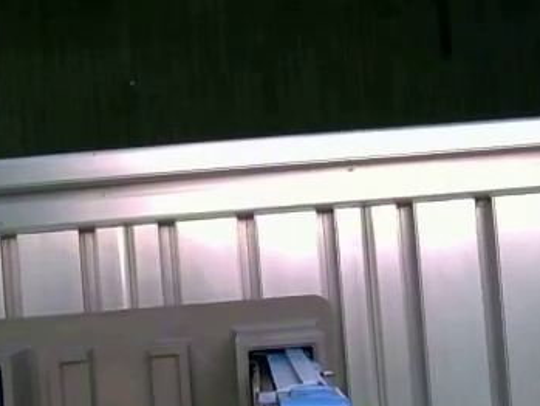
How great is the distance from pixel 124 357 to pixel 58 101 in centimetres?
92.7

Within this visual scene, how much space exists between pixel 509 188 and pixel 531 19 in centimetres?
98.8

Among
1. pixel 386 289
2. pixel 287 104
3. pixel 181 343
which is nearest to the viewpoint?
pixel 181 343

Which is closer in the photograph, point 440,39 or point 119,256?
point 119,256

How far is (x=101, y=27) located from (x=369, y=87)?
1.646ft

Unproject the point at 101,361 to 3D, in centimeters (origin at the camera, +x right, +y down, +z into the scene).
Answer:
(-8.1, 7.6, 28.7)

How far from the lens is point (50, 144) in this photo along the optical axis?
1108 mm

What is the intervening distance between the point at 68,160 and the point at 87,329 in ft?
0.277

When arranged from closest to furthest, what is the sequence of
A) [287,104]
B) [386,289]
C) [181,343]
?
[181,343]
[386,289]
[287,104]

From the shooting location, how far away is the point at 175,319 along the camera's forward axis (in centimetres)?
29.2

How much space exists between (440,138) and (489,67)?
92.1 cm

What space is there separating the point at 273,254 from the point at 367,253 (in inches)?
1.87

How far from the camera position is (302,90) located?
3.713 ft

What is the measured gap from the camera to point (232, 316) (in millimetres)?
293

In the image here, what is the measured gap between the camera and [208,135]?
43.94 inches

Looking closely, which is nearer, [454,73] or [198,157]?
[198,157]

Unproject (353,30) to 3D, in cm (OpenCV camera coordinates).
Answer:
(15.2, -31.4, 115.3)

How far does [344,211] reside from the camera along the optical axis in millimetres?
309

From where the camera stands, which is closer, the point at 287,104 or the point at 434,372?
the point at 434,372

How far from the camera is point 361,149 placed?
12.23 inches

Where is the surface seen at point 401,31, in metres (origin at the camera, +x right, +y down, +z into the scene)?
(0.240, -0.311, 1.155)

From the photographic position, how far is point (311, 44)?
114.6cm

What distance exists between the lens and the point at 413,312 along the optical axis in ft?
1.000
